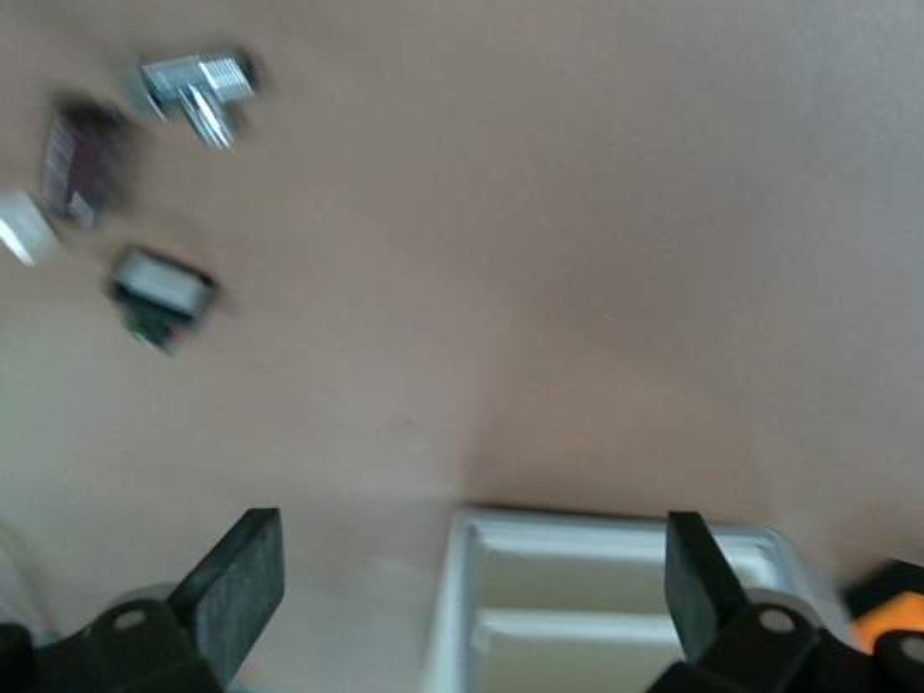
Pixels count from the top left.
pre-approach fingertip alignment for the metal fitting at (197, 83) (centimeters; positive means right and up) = -14, +15
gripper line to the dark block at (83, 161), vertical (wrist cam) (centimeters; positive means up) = +12
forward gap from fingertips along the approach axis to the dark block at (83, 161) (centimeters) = 16
